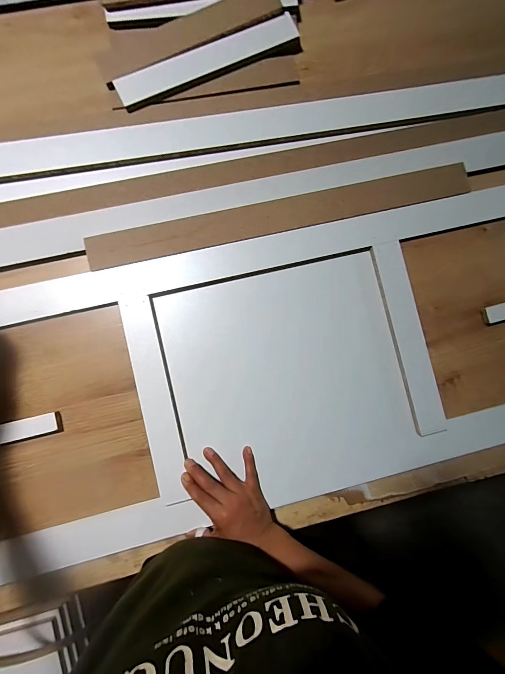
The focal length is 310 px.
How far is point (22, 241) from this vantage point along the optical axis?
46.0 centimetres

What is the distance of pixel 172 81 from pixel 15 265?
0.37 meters

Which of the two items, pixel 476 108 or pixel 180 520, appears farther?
pixel 476 108

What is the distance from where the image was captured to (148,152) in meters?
0.48

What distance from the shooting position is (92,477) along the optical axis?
0.44 meters

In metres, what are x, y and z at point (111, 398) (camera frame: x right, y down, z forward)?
(-0.210, 0.091, 0.466)

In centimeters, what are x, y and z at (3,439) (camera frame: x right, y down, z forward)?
(-34.3, 14.1, 43.2)

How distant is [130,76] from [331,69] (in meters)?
0.32

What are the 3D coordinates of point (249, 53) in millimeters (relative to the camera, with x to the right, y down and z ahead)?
(-5, -443, 490)

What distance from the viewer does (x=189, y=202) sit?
47.3 cm

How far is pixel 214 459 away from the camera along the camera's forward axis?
1.503 ft

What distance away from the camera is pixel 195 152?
0.49 meters

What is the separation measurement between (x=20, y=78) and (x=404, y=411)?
2.540 feet

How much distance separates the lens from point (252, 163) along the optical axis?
491 millimetres

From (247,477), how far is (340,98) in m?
0.60

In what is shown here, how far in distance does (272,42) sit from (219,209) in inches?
11.18

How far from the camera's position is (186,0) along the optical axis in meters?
0.48

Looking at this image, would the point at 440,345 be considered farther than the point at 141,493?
Yes

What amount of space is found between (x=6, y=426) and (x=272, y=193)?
0.50 metres

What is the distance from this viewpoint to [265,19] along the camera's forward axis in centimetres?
48.9
